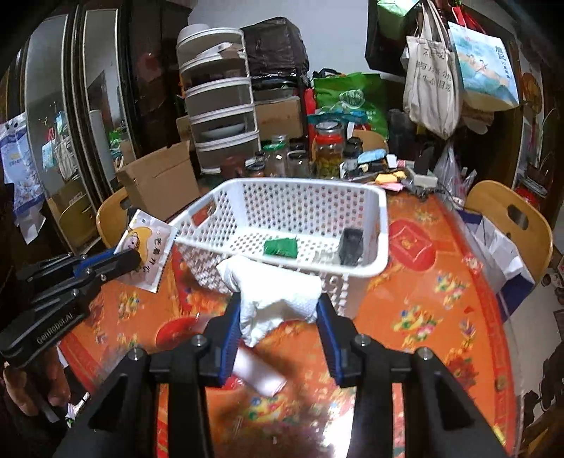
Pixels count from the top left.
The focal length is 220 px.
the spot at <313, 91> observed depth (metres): 1.006
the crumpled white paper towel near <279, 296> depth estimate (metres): 0.118
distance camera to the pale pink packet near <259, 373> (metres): 0.209
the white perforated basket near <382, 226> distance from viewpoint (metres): 0.237
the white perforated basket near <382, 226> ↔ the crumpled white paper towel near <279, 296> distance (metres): 0.179
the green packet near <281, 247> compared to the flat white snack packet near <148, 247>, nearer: flat white snack packet
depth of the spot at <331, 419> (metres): 0.175
